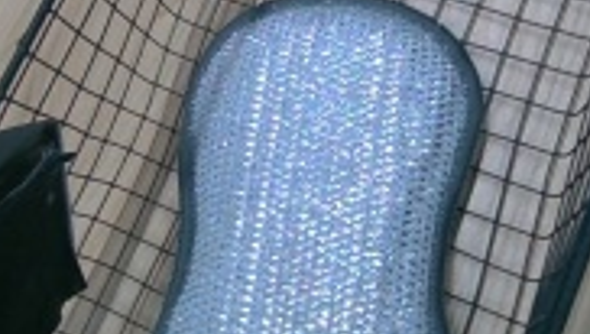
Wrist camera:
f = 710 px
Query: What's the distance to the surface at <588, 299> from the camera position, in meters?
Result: Looks like 0.208 m.
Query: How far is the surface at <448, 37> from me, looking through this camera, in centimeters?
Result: 22.2 cm.
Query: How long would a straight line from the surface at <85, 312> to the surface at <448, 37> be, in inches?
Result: 6.1 in or so.
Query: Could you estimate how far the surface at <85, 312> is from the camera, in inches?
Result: The depth is 9.9 in.
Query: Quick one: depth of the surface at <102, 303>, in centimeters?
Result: The depth is 25.0 cm.
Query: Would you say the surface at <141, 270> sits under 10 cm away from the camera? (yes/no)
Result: no
